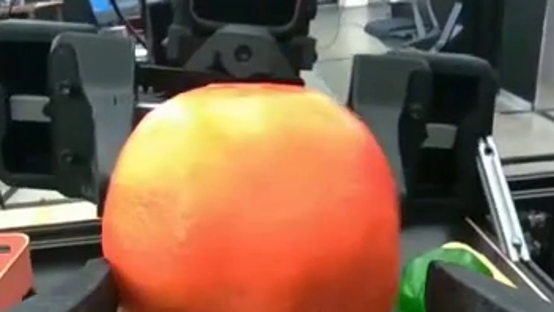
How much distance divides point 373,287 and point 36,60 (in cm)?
14.3

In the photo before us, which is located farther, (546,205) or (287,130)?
(546,205)

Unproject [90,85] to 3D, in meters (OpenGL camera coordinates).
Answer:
(-0.060, 0.023, -0.161)

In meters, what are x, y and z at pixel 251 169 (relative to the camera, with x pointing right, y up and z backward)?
(-0.005, -0.003, -0.096)

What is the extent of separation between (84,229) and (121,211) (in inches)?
24.43

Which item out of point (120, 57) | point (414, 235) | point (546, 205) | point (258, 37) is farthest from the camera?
point (546, 205)

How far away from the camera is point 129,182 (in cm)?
10.0

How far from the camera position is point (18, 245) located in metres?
0.571

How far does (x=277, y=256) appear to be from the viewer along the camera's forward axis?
0.094 metres

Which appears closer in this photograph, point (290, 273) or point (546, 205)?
point (290, 273)

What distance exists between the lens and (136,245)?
3.83 inches

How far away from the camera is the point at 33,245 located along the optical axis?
643 millimetres

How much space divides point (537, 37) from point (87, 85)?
4371mm

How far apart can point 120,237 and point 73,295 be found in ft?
0.064

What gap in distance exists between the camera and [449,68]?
195mm

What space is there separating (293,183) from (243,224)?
0.013m

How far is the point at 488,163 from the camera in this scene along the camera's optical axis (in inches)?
24.81

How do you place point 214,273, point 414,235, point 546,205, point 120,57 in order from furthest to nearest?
point 546,205, point 414,235, point 120,57, point 214,273

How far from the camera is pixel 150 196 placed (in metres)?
0.097

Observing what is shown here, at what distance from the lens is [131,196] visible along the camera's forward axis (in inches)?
3.90

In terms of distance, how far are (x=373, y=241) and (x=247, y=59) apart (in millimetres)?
115

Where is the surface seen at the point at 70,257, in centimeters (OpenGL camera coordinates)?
(-26.6, -13.0, -62.5)

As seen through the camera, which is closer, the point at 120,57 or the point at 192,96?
the point at 192,96
